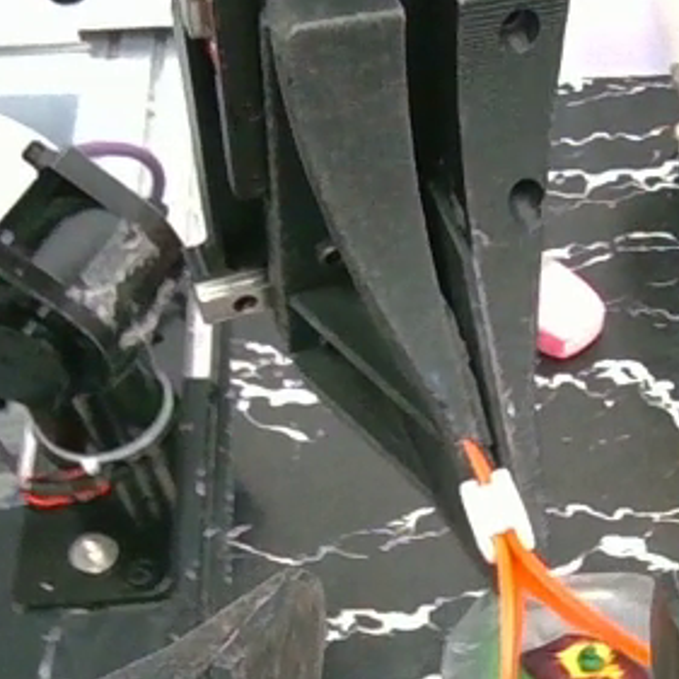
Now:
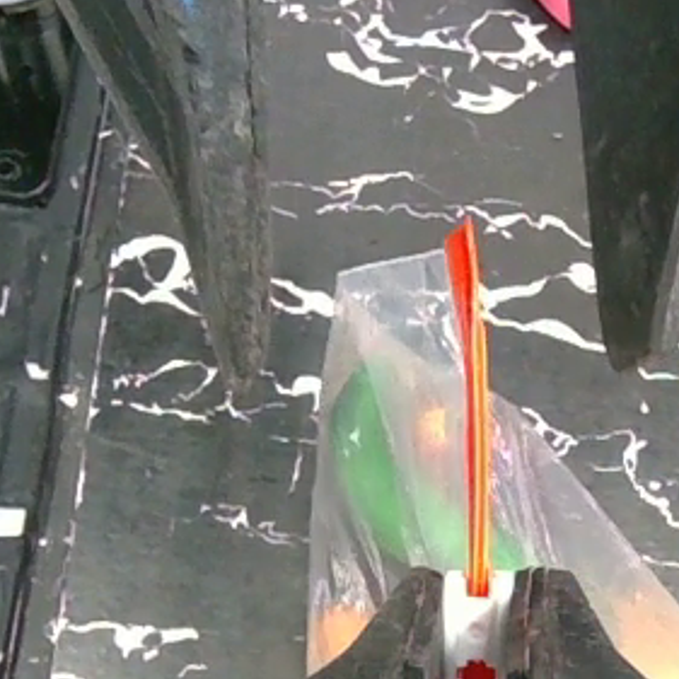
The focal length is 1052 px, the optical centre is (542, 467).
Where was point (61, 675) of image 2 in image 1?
out of view
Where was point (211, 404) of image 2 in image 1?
out of view
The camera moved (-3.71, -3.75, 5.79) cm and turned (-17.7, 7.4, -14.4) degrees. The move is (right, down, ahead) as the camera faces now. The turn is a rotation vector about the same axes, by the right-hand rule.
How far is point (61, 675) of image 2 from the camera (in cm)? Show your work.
In image 1: out of view, so can't triangulate
Depth ≈ 34.1 cm
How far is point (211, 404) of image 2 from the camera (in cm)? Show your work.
In image 1: out of view, so can't triangulate
Depth ≈ 37.4 cm
